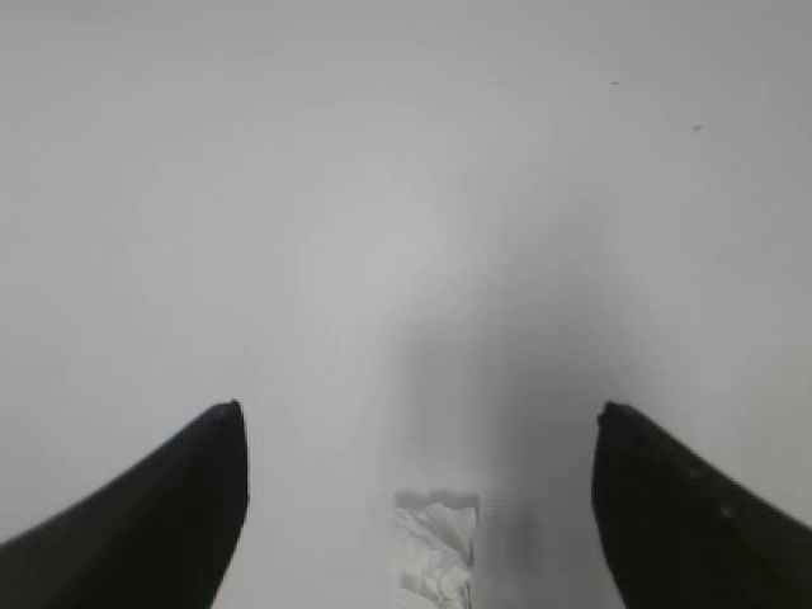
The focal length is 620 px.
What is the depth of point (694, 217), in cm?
32.4
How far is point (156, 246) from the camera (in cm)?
35.5
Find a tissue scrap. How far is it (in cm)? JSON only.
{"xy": [433, 538], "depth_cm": 33.2}
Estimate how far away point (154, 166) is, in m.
0.357
